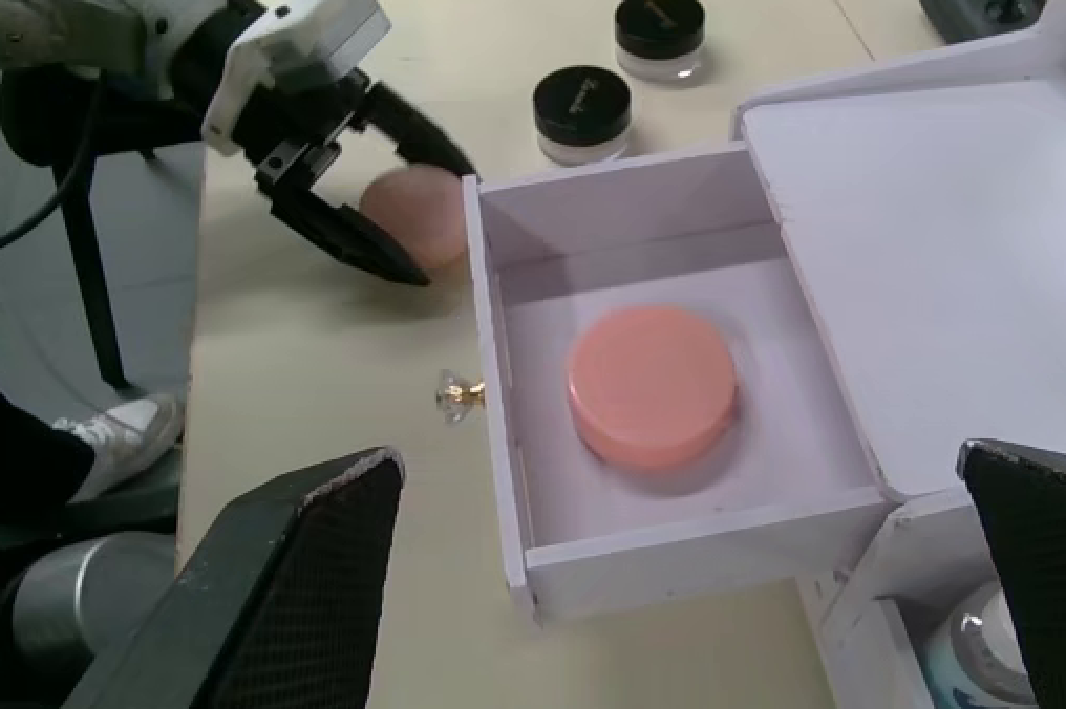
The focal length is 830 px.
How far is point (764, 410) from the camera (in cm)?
27.2
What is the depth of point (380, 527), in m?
0.093
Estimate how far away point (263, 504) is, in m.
0.076
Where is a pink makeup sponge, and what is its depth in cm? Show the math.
Position in the image: (649, 370)
Edges: (567, 388), (735, 388)
Size in the image = 735 - 567 = 168 px
True size ≈ 5.3 cm
Distance from the camera = focal length · true size / size in the image = 830 · 5.3 / 168 = 26.2 cm
